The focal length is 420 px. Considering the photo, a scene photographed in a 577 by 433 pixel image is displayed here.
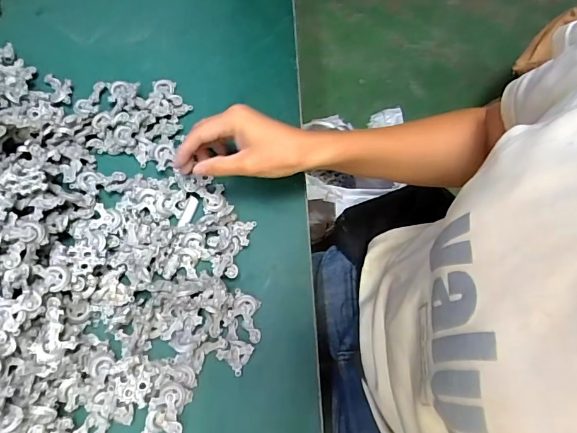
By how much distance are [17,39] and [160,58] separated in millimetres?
167

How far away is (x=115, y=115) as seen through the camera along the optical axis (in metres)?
0.454

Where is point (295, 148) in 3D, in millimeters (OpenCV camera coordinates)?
(6, -60, 370)

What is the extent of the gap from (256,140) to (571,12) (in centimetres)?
96.7

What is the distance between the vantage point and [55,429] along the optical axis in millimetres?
350

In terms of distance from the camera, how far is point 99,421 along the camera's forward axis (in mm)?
365

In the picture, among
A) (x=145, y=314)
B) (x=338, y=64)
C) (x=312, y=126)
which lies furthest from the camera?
(x=338, y=64)

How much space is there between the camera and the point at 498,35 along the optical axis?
1.462 metres

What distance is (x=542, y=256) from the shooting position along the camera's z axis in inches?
8.73

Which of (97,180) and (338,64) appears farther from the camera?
(338,64)

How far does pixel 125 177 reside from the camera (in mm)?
434

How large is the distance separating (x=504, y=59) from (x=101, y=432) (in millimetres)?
1481

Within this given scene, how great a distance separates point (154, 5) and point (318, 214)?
1.866 feet

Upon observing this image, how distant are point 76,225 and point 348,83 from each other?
3.556 ft

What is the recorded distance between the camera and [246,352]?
1.271 feet

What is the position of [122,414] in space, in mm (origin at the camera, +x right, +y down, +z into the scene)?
(-147, 175, 370)

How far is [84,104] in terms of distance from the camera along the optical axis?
46.2 centimetres

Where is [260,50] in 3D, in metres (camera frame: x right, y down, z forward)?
(-0.035, -0.203, 0.511)

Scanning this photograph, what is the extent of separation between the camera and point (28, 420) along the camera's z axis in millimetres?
339

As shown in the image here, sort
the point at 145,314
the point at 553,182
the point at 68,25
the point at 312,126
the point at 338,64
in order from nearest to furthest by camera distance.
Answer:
the point at 553,182 → the point at 145,314 → the point at 68,25 → the point at 312,126 → the point at 338,64

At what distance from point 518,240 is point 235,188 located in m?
0.279

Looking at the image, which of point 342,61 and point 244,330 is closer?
point 244,330

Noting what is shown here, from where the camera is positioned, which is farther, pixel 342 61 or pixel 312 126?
pixel 342 61
